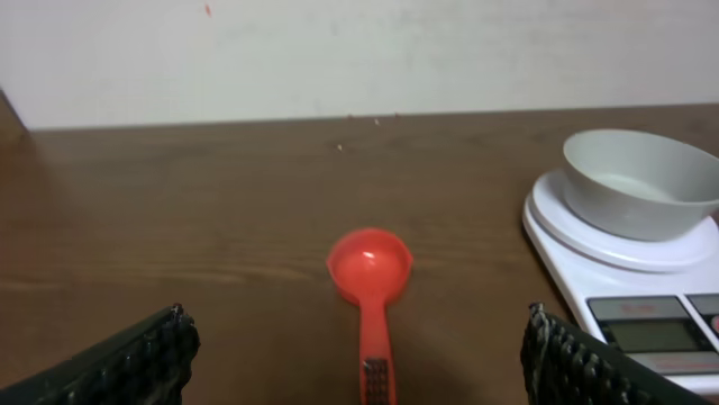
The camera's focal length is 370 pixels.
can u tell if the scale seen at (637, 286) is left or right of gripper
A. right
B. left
A
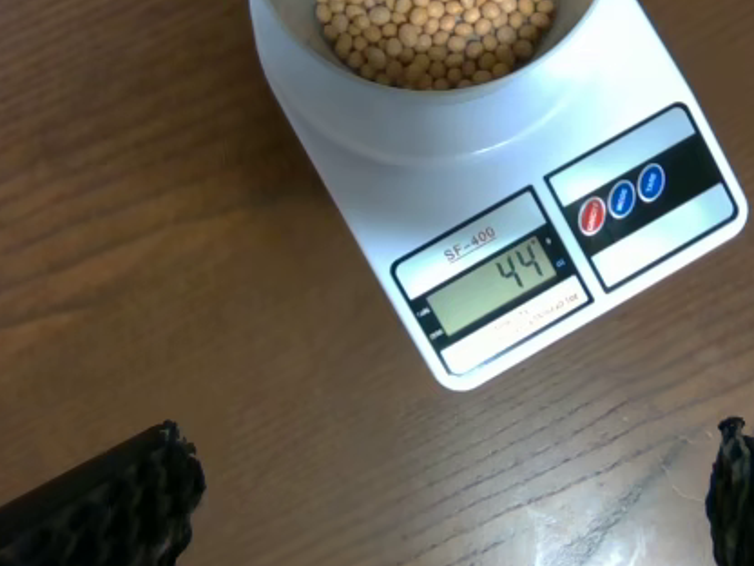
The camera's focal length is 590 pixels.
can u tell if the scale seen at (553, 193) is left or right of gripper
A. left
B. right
B
